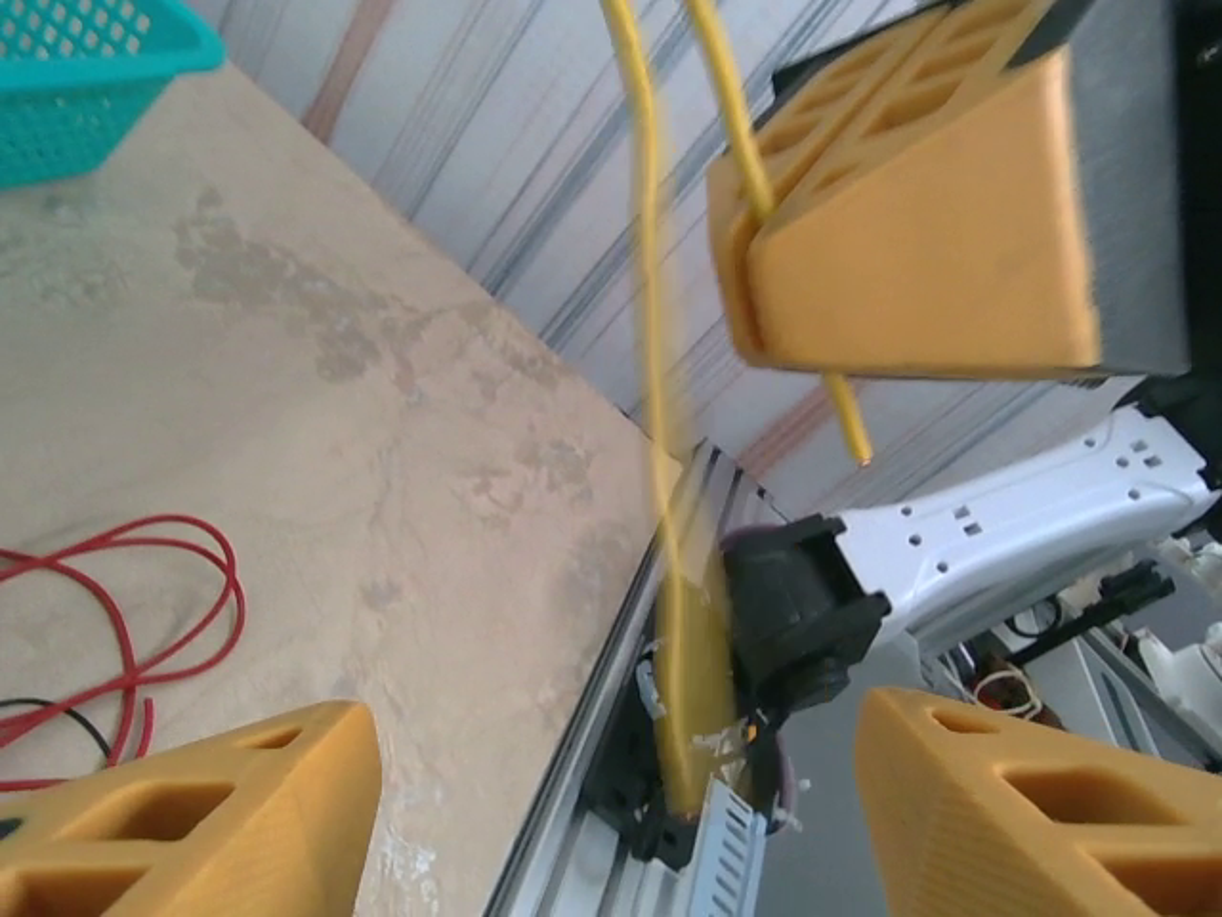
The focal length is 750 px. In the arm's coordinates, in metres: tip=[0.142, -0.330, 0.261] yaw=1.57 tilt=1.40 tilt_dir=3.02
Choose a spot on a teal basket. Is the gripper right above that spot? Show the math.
Teal basket: at (86, 65)
Going straight down, the gripper lands: below the image
Error right in the image ≈ -0.202 m
Error up in the image ≈ 0.317 m
Image right, in the arm's axes = (cos(yaw), sin(yaw)) = (cos(1.57), sin(1.57)) = (0.001, 1.000)
Image up, in the arm's axes = (-sin(yaw), cos(yaw)) = (-1.000, 0.001)
Move = error right × image right + error up × image up = -0.202 × (0.001, 1.000) + 0.317 × (-1.000, 0.001) = (-0.317, -0.202) m
Target = tip + move = (0.142, -0.330) + (-0.317, -0.202) = (-0.175, -0.532) m
Length of the move = √((-0.317)² + (-0.202)²) = 0.376 m
Lined up (within 0.02 m)? 0.376 ≥ 0.02, so no
